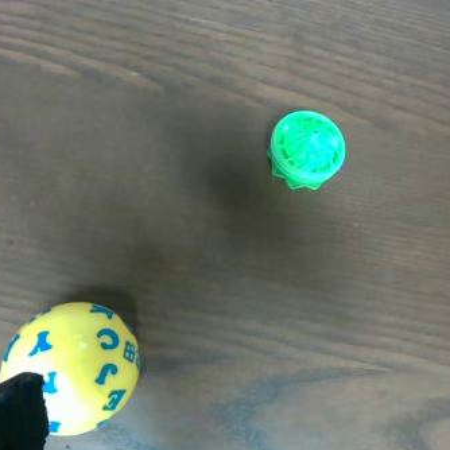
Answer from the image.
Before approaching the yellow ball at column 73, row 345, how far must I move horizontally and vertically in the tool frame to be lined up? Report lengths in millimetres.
Left by 80 mm, down by 59 mm.
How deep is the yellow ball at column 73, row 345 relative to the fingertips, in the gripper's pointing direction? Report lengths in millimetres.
89 mm.
